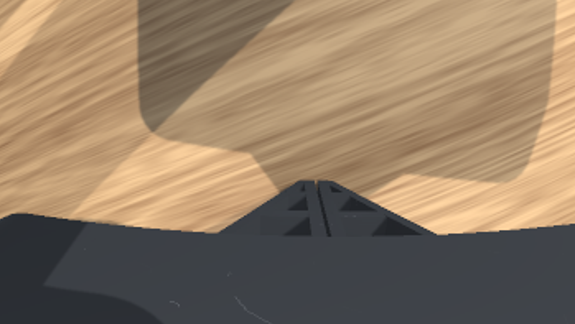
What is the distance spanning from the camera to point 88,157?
158 millimetres

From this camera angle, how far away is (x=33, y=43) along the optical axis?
14.7 centimetres

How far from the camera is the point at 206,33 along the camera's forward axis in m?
0.138

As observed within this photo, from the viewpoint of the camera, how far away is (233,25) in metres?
0.136

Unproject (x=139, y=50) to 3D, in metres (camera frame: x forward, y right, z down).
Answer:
(0.142, -0.047, -0.035)

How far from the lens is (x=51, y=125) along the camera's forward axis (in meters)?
0.156

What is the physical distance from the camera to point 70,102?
5.99 inches

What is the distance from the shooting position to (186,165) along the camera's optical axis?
0.153m

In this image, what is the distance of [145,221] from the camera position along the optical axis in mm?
163

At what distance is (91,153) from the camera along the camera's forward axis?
15.7 centimetres
